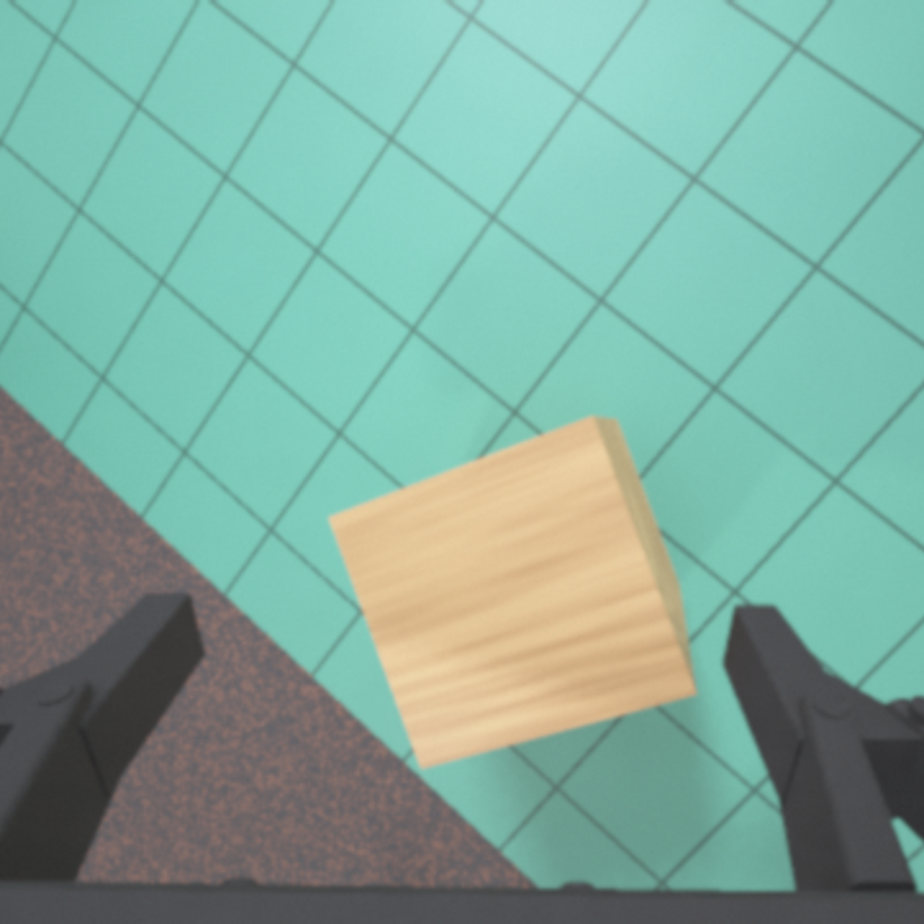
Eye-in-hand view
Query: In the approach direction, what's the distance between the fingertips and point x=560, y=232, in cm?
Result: Point x=560, y=232: 10.5 centimetres.
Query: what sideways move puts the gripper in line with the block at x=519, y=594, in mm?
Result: Best guess: 11 millimetres right.
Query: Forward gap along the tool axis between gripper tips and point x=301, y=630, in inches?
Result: Still 2.9 inches.
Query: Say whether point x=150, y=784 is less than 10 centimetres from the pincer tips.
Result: No.
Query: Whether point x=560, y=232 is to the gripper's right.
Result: Yes.
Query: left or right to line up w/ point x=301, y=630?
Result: Confirmed: left.
